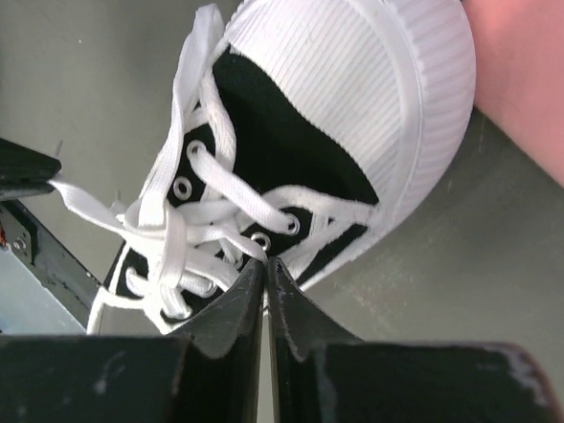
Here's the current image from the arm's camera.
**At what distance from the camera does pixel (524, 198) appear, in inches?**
I'd estimate 5.3 in.

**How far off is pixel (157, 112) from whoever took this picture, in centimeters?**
I'd estimate 21.5 cm.

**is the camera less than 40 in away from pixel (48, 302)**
Yes.

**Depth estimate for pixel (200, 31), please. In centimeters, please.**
Looks like 13.1 cm.

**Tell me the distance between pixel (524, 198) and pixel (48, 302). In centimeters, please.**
roughly 55.1 cm

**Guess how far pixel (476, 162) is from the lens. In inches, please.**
Pixel (476, 162) sits about 5.5 in away.

